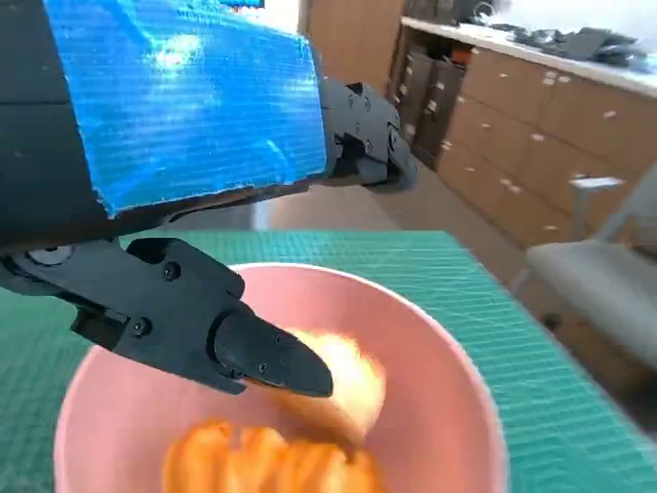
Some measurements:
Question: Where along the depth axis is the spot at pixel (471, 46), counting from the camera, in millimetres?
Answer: Roughly 2355 millimetres.

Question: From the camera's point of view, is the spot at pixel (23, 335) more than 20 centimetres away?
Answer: yes

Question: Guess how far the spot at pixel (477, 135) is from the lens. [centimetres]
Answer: The spot at pixel (477, 135) sits about 218.6 centimetres away.

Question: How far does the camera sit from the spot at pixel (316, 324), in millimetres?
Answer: Around 279 millimetres.

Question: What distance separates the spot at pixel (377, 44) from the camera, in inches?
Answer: Roughly 108.4 inches.

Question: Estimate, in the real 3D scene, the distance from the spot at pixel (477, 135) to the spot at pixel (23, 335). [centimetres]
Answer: Approximately 226.3 centimetres.

